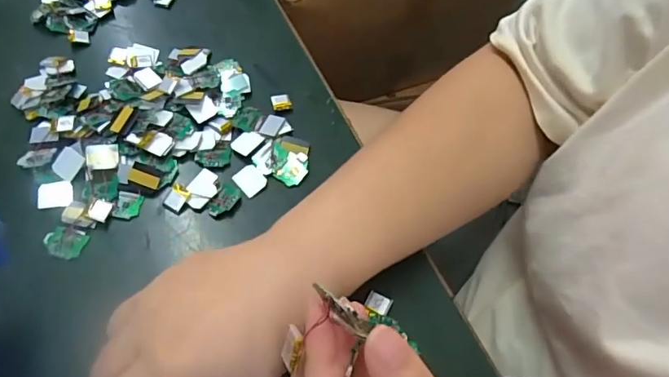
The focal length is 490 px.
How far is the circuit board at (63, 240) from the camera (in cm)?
32.0
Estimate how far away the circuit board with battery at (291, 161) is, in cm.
36.4
